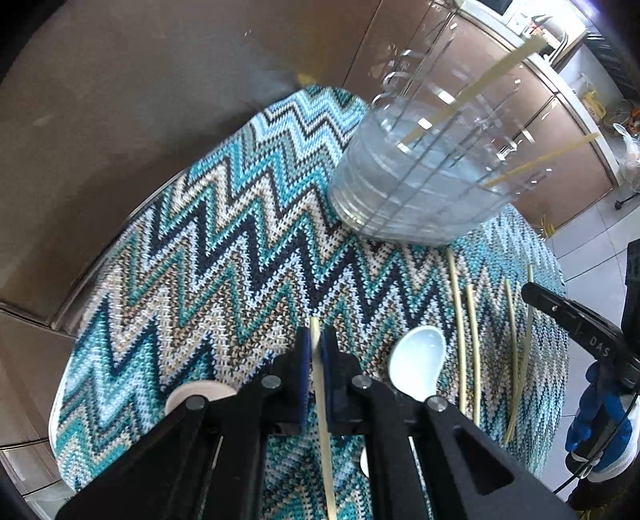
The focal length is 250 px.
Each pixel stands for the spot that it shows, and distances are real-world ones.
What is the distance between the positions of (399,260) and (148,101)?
24.2 centimetres

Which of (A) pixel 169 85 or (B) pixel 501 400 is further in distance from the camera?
(B) pixel 501 400

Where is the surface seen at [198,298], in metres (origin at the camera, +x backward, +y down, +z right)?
(-0.146, 0.019, -0.077)

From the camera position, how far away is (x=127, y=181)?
0.156 m

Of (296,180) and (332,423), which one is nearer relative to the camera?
(332,423)

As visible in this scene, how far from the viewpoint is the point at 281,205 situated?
189mm

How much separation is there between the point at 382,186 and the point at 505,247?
0.247m

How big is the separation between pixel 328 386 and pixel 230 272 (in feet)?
0.352

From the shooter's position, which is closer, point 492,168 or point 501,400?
point 492,168

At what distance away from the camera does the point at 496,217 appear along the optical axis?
0.918 ft

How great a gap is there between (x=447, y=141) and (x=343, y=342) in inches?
5.48

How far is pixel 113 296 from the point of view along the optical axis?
12.3 cm

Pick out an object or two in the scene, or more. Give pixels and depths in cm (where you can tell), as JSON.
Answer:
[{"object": "zigzag cloth", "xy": [208, 256], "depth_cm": 15.8}, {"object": "clear liner", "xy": [420, 176]}, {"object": "pale chopstick", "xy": [322, 404]}, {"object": "white spoon", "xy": [418, 362], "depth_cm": 15.5}]

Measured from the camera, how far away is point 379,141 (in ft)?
0.400

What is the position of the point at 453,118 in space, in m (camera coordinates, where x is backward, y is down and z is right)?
(-0.086, -0.071, 0.065)

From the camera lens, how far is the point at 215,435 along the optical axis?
60 millimetres

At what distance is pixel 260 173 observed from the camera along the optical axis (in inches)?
7.60

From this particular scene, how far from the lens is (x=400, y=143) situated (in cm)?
11.4
